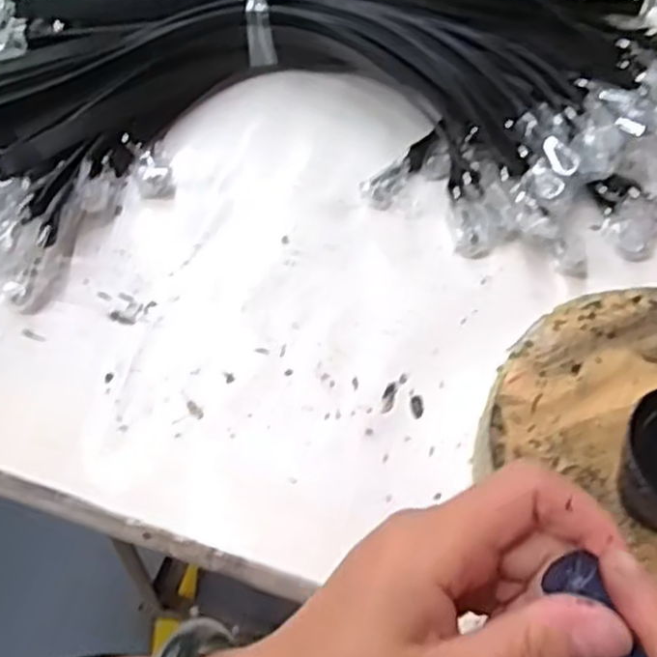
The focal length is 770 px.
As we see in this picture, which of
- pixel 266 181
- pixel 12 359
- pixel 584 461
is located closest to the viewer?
pixel 584 461

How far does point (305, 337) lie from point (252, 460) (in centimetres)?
8.0

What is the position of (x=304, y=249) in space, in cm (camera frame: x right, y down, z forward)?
(-1.5, -5.2, 50.0)

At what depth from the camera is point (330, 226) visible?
50.9 cm

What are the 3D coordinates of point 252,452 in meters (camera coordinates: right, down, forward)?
(-0.041, 0.066, 0.433)

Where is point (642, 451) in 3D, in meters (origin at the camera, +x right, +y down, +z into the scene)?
(0.134, 0.052, 0.330)

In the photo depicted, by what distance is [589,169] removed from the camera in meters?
0.481

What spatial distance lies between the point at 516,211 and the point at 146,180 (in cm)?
24.2

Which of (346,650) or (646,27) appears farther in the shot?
(646,27)

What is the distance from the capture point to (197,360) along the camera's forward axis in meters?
0.457

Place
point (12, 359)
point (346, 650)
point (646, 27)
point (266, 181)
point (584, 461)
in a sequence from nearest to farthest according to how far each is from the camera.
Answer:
point (346, 650) → point (584, 461) → point (12, 359) → point (266, 181) → point (646, 27)

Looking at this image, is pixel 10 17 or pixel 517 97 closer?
pixel 517 97

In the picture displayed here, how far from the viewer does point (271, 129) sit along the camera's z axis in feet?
1.805

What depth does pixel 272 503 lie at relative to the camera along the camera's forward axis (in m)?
0.422

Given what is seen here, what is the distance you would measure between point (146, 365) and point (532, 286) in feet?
0.796

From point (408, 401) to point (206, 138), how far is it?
24.1 centimetres

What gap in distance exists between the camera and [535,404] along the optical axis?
1.281ft

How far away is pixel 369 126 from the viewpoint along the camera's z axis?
1.802 feet

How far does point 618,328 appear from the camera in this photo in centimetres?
41.3

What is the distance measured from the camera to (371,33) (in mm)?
519

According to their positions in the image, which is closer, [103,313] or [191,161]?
[103,313]

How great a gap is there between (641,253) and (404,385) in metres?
0.188

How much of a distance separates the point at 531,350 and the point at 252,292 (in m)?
0.176
